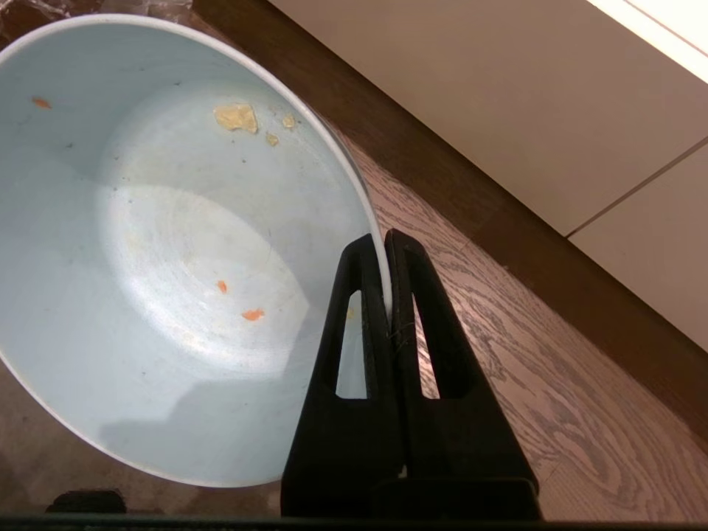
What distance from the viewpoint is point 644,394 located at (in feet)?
2.239

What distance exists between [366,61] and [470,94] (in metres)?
0.180

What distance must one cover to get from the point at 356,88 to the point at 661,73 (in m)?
0.520

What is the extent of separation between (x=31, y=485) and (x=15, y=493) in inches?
0.90

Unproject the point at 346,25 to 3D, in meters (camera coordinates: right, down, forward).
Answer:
(-0.011, -0.310, 0.619)

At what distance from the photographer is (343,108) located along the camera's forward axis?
2.610 feet

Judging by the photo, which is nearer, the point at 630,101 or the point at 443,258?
the point at 630,101

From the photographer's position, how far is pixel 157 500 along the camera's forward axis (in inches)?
24.89

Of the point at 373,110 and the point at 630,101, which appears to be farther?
the point at 373,110

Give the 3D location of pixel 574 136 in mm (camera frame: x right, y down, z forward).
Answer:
(216, -126, 474)

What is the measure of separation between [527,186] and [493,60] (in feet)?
0.589

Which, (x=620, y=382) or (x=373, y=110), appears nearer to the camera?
(x=620, y=382)

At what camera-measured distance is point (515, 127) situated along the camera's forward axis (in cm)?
53.1

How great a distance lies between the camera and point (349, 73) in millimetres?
810

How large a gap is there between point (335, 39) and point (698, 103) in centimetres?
46.2

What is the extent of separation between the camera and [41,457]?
25.43 inches

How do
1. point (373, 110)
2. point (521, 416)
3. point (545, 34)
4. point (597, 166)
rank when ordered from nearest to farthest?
1. point (545, 34)
2. point (597, 166)
3. point (521, 416)
4. point (373, 110)

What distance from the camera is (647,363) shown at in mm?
694

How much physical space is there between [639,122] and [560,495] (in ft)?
1.623

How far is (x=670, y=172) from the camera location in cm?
42.4

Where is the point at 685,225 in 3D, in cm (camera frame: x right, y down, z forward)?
(31.3, -3.8, 45.8)

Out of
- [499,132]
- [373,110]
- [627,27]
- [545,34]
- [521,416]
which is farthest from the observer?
[373,110]

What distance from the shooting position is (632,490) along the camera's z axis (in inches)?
25.57
